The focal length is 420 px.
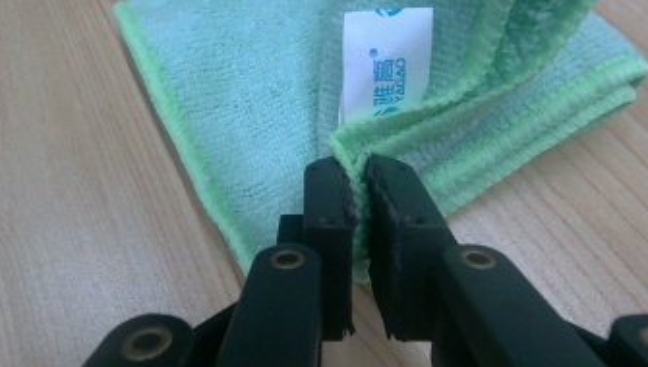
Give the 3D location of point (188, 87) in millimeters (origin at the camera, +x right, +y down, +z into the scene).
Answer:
(-45, -32, 138)

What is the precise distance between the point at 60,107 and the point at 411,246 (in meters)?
0.138

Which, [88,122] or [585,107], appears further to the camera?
[88,122]

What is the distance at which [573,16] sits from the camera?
9.3cm

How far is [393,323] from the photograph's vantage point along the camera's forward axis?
0.077m

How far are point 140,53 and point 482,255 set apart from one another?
128 millimetres

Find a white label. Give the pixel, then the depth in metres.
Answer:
[385,60], 0.102 metres

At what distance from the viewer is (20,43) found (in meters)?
0.161

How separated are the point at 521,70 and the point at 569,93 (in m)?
0.014

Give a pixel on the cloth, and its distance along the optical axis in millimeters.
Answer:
(238, 60), 130 millimeters

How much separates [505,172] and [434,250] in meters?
0.046

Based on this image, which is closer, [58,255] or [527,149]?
[527,149]

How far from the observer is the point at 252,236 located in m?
0.111

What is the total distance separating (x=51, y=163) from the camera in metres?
0.139

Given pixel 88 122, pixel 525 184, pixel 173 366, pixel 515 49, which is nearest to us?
pixel 173 366

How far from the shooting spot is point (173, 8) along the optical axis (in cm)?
14.9

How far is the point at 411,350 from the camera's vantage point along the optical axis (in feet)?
0.358

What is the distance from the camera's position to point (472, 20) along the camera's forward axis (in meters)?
0.099

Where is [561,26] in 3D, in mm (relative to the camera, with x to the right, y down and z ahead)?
(54, -36, 94)
